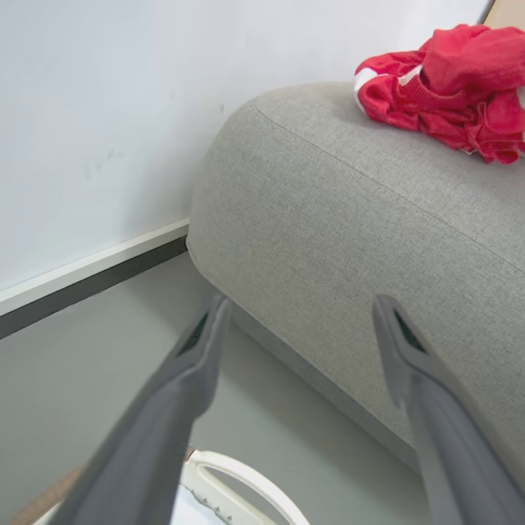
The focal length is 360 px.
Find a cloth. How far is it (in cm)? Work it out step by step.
Pixel: (448, 90)
Opposite edges: (449, 146), (485, 26)
Size in pixels = √((485 - 449)² + (146 - 26)²) = 125 px
Actual size ≈ 11.8 cm
Distance from the camera = focal length · actual size / size in pixels = 360 · 11.8 / 125 = 34.0 cm
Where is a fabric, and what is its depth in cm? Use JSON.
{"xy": [348, 212], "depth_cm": 33.9}
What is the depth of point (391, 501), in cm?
44.5
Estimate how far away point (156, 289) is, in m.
0.587
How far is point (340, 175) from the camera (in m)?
0.345
